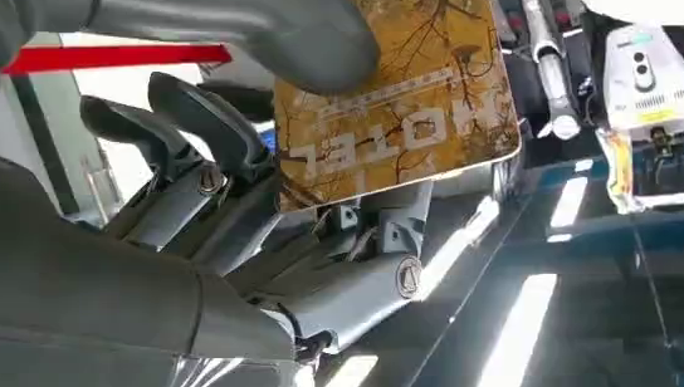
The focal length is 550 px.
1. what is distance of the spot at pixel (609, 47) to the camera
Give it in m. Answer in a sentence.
The spot at pixel (609, 47) has a depth from the camera of 1.711 m.
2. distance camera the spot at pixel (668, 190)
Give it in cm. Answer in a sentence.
Looking through the camera, the spot at pixel (668, 190) is about 176.1 cm away.
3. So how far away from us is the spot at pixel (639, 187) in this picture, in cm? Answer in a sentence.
In this image, the depth of the spot at pixel (639, 187) is roughly 182.7 cm.
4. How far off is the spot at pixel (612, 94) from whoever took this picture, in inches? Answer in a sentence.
In this image, the depth of the spot at pixel (612, 94) is roughly 68.4 in.
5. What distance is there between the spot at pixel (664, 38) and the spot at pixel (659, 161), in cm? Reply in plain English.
Straight-line distance, the spot at pixel (664, 38) to the spot at pixel (659, 161): 42.8 cm.
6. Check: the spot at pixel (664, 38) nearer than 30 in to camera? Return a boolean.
False
